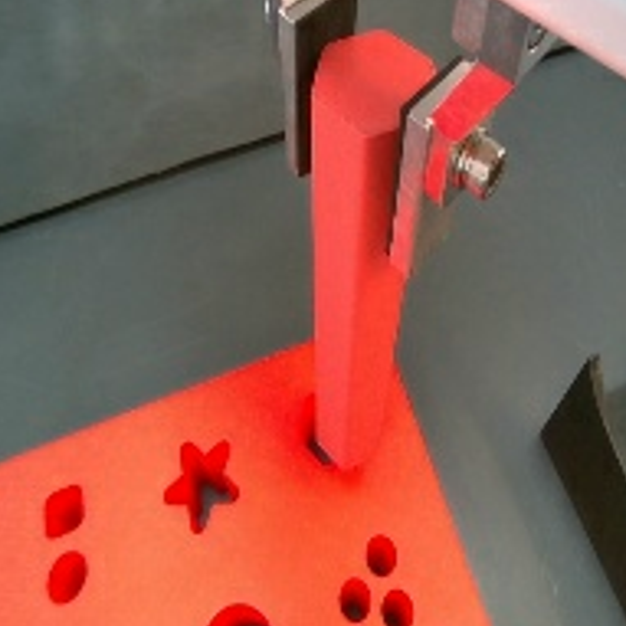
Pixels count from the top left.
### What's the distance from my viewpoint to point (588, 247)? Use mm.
382 mm

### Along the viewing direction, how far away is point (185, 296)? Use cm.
37.1 cm

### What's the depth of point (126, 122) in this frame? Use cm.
40.1 cm

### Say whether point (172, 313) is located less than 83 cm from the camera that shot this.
Yes

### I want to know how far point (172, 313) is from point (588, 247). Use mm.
312 mm

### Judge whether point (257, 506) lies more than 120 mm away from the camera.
Yes

